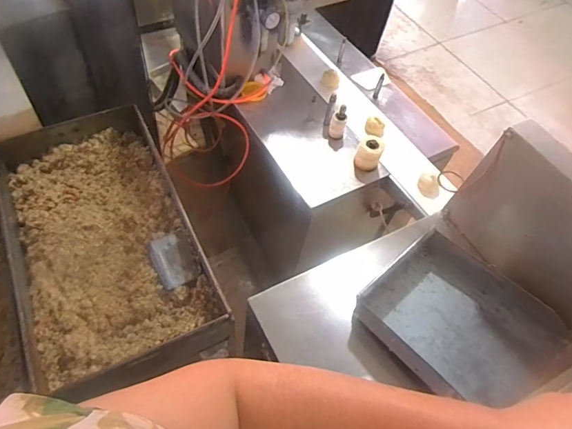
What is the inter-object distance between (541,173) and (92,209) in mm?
1054

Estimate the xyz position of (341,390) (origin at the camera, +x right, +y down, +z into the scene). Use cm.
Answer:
(4.3, 13.9, 32.7)

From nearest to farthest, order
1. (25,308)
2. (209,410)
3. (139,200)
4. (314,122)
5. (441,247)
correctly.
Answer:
(209,410), (441,247), (25,308), (139,200), (314,122)

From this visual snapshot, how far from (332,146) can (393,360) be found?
28.83 inches

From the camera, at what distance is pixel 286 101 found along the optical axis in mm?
1319

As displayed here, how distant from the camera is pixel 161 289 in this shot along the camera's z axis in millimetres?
1003

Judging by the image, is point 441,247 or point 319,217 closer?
point 441,247

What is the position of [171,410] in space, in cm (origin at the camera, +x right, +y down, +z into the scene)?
(-8.3, 14.1, 28.9)

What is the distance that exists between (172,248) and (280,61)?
0.705 meters

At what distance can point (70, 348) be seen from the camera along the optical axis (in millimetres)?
879

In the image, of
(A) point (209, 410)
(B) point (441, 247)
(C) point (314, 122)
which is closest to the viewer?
(A) point (209, 410)

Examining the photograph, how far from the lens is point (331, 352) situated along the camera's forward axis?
2.127 feet

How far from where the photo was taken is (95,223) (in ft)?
3.549

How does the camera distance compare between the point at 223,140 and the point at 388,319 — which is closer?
the point at 388,319

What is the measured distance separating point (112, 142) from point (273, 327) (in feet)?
3.070

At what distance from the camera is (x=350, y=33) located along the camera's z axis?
2232 millimetres

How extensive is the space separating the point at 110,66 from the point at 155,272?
3.338ft

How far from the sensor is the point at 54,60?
1.329 m

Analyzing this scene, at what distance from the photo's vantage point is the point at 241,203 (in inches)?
71.17

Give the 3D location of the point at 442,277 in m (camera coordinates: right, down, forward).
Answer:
(0.273, 0.111, 0.744)

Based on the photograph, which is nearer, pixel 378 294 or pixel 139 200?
pixel 378 294

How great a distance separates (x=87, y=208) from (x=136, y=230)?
0.168m

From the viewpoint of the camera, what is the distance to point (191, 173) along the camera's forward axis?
5.650 ft
